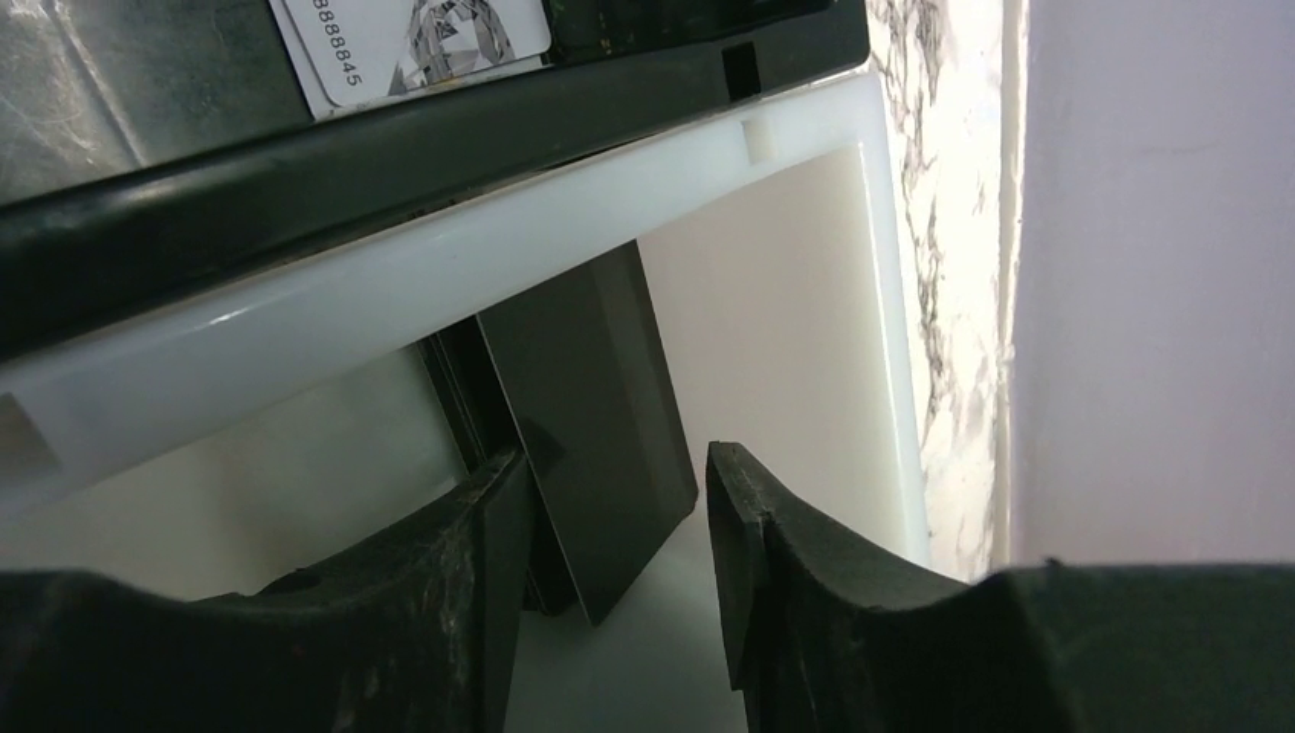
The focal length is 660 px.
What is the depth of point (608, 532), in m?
0.17
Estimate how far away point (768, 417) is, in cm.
15.4
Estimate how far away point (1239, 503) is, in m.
0.33
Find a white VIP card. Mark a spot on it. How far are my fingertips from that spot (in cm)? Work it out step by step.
Where the fingertips would meet: at (622, 452), depth ≈ 14.9 cm
White VIP card: at (384, 49), depth ≈ 12.8 cm
Forward = object depth - fingertip depth = 12.8 - 14.9 = -2.1 cm
Right of the fingertips ≈ -4.6 cm
Down from the fingertips ≈ -8.1 cm
Straight-line distance = √(forward² + right² + down²) = √((-2.1)² + (-4.6)² + (-8.1)²) = 9.5 cm
